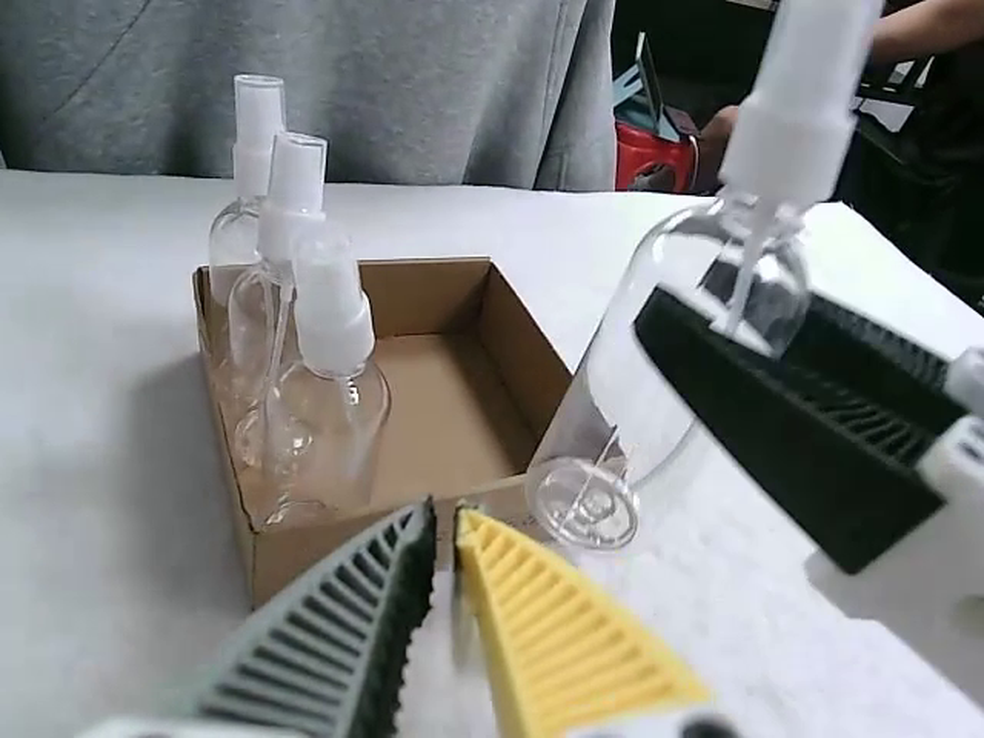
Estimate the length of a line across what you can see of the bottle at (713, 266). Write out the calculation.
Actual size ≈ 3.9 cm
Endpoints: (652, 230), (802, 319)
Apparent size = sqrt((802 - 652)^2 + (319 - 230)^2) = 174 px
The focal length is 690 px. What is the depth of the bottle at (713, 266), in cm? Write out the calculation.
Depth = focal length * actual size / apparent size = 690 * 3.9 / 174 = 15.5 cm
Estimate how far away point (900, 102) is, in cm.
141.2
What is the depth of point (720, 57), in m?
1.602
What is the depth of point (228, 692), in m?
0.079
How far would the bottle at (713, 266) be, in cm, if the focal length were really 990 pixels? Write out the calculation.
Depth = focal length * actual size / apparent size = 990 * 3.9 / 174 = 22.2 cm
